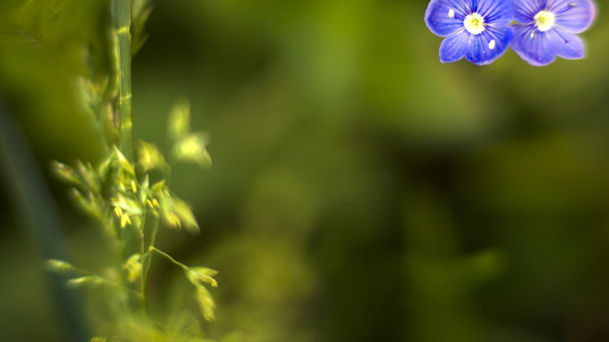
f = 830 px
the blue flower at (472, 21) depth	9 cm.
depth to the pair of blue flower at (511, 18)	9 cm.
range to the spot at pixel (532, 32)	9 cm.
